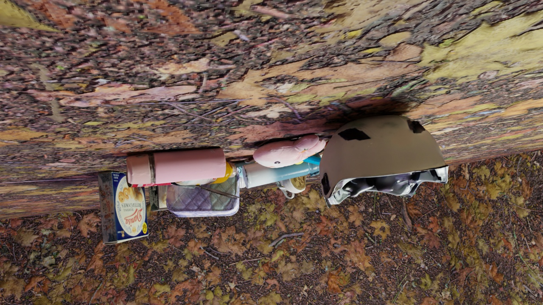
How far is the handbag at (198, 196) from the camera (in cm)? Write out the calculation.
Opposite edges: (166, 206), (239, 194)
Actual size across the view ≈ 20.1 cm
Apparent size = sqrt((239 - 166)^2 + (206 - 194)^2) = 74 px
Focal length ≈ 390 px
Distance = focal length * actual size / apparent size = 390 * 20.1 / 74 = 105.9 cm
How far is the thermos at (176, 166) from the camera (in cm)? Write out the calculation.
Opposite edges: (126, 170), (225, 163)
Actual size across the view ≈ 21.1 cm
Apparent size = sqrt((225 - 126)^2 + (170 - 163)^2) = 99 px
Distance = focal length * actual size / apparent size = 390 * 21.1 / 99 = 83.1 cm
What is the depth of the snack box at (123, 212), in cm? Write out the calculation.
Opposite edges: (118, 171), (124, 241)
Actual size across the view ≈ 19.0 cm
Apparent size = sqrt((124 - 118)^2 + (241 - 171)^2) = 70 px
Distance = focal length * actual size / apparent size = 390 * 19.0 / 70 = 105.9 cm
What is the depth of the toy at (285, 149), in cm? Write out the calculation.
Opposite edges: (253, 159), (326, 144)
Actual size across the view ≈ 16.5 cm
Apparent size = sqrt((326 - 253)^2 + (159 - 144)^2) = 75 px
Distance = focal length * actual size / apparent size = 390 * 16.5 / 75 = 85.8 cm
